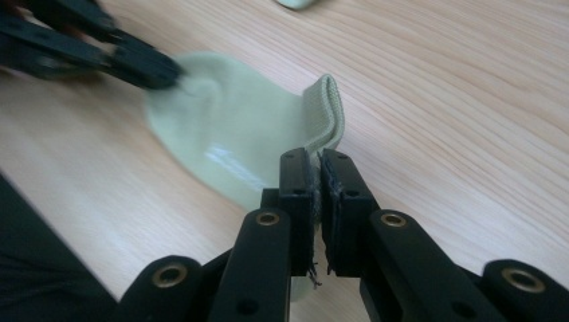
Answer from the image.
Operator: Depth reading at the ribbed cuff at <328, 113>, in cm?
Robot: 12.7 centimetres
Operator: Report the depth value at the spot at pixel <463, 175>. (Unit: cm)
Robot: 17.3 centimetres
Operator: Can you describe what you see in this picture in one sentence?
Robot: Black gripper jaws are pinching a soft, pale green item with a ribbed edge over a light wood-grain surface, while another black gripper reaches in from the left.
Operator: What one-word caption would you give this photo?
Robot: Gripping
